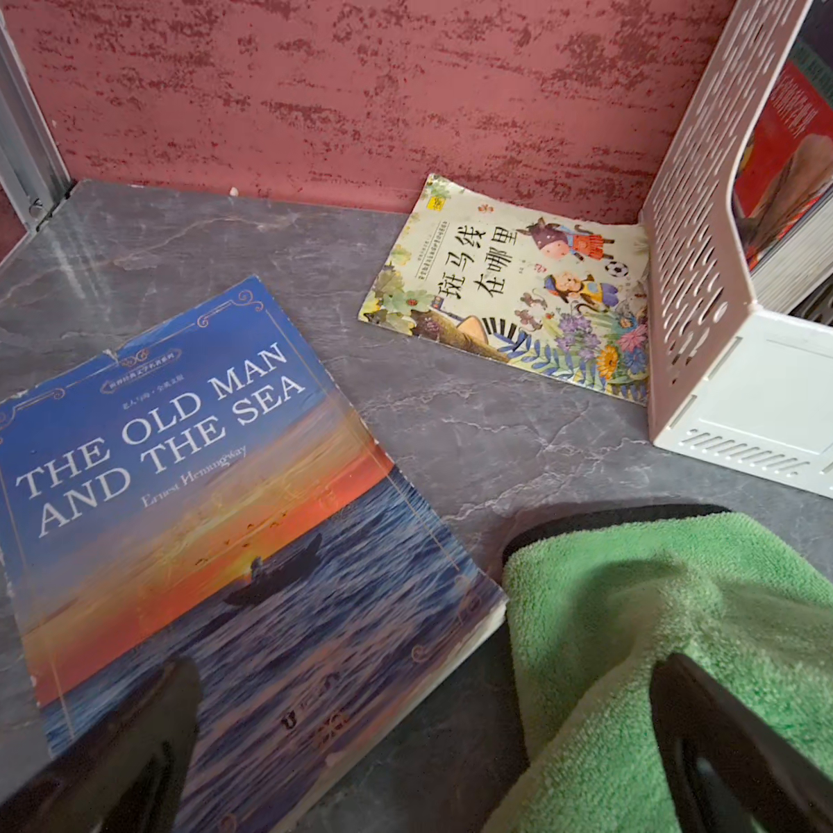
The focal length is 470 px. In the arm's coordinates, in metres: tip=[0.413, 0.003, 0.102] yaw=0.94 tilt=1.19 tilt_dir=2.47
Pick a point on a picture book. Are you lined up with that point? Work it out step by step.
Picture book: pixel (210, 522)
Where the gripper would land, going straight down: (394, 750)
Error right in the picture ≈ -0.081 m
Error up in the picture ≈ 0.071 m
Picture right, in the arm's axes = (cos(yaw), sin(yaw)) = (cos(0.94), sin(0.94)) = (0.590, 0.808)
Picture up, in the arm's axes = (-sin(yaw), cos(yaw)) = (-0.808, 0.590)
Move = error right * picture right + error up * picture up = -0.081 * (0.590, 0.808) + 0.071 * (-0.808, 0.590) = (-0.105, -0.024) m
Target = tip + move = (0.413, 0.003) + (-0.105, -0.024) = (0.308, -0.021) m
Distance to move = sqrt((-0.105)^2 + (-0.024)^2) = 0.108 m
Lined up (within 0.02 m)? 0.108 >= 0.02, so no
